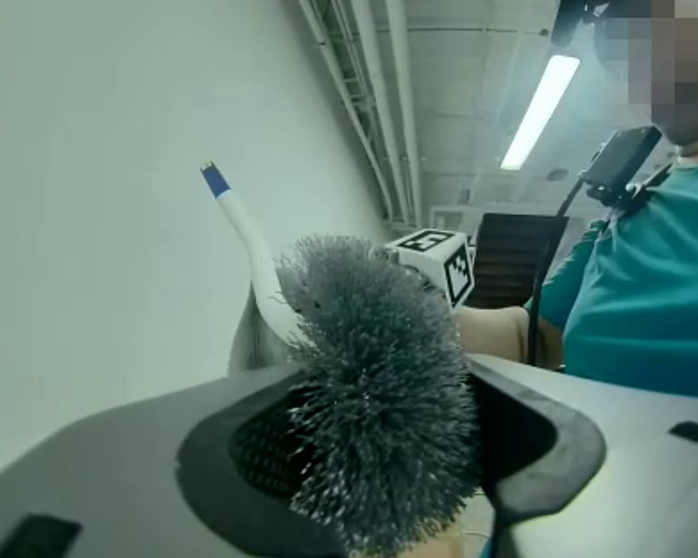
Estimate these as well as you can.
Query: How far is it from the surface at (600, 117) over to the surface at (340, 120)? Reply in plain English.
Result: I'd say 7.1 feet.
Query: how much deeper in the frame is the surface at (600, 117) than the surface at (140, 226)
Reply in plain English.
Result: 2.5 feet, approximately.
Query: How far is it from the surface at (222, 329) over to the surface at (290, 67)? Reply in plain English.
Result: ~3.9 feet
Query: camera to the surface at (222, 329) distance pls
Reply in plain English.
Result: 3.1 feet.
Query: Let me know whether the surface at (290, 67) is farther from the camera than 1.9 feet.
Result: yes
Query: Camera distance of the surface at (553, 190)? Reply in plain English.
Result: Close to 8.2 feet.
